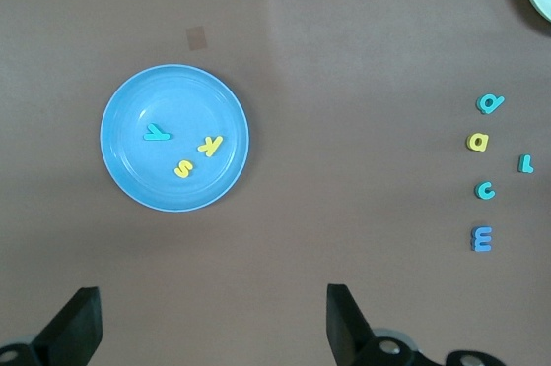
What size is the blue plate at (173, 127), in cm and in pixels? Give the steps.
Real span ~ 19.8 cm
Edges: (174, 64), (174, 211)
Apparent span = 211 - 64 = 147 px
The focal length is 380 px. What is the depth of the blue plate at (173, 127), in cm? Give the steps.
Depth = focal length * real span / apparent span = 380 * 19.8 / 147 = 51.2 cm
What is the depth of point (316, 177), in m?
0.542
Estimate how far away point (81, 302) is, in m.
0.134
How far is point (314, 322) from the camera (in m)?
0.570
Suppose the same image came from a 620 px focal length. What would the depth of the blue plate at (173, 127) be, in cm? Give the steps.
Depth = focal length * real span / apparent span = 620 * 19.8 / 147 = 83.5 cm
